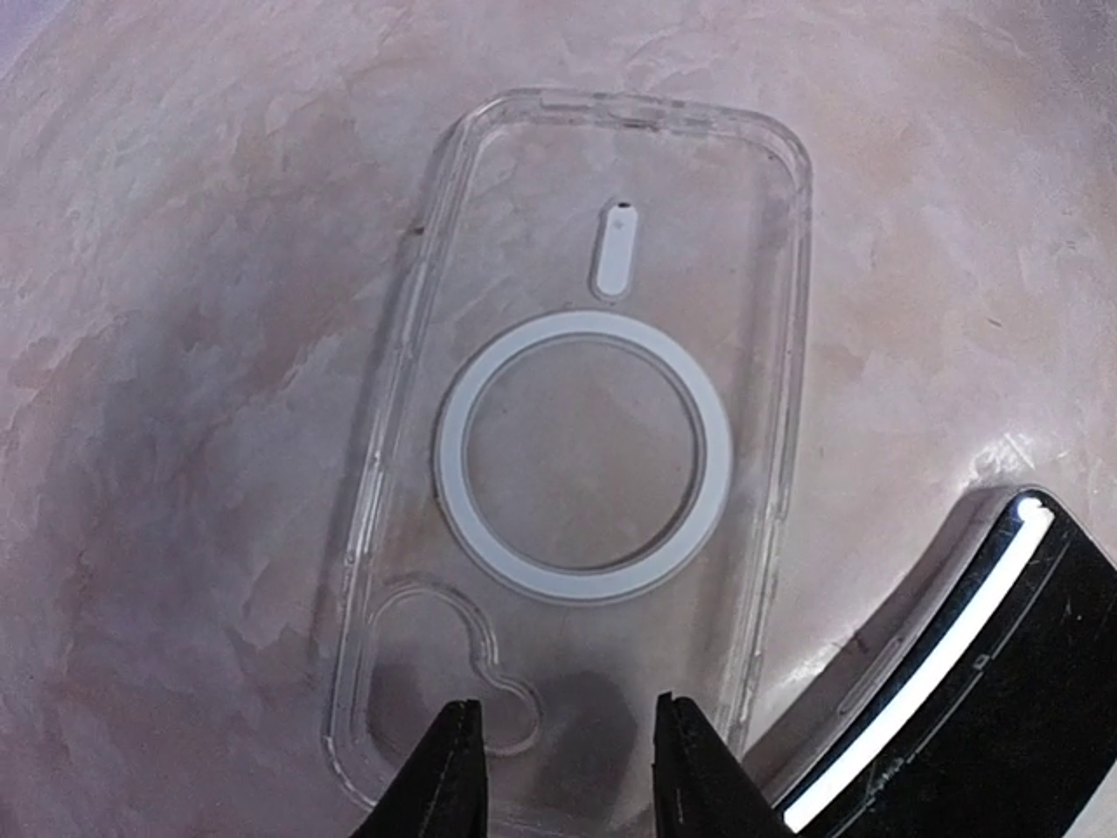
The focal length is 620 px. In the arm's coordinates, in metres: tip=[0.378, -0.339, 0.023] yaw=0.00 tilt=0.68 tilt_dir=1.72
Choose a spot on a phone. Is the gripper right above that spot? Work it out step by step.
Phone: pixel (979, 728)
Where the gripper would land: (577, 705)
Gap right in the image ≈ 0.079 m
Gap up in the image ≈ -0.012 m
Image right, in the arm's axes = (cos(yaw), sin(yaw)) = (cos(0.00), sin(0.00)) = (1.000, 0.000)
Image up, in the arm's axes = (-sin(yaw), cos(yaw)) = (0.000, 1.000)
Move = gap right * image right + gap up * image up = 0.079 * (1.000, 0.000) + (-0.012) * (0.000, 1.000) = (0.079, -0.012) m
Target = tip + move = (0.378, -0.339) + (0.079, -0.012) = (0.457, -0.351) m
Length of the move = sqrt(0.079^2 + (-0.012)^2) = 0.080 m
Lined up (within 0.02 m)? 0.080 >= 0.02, so no
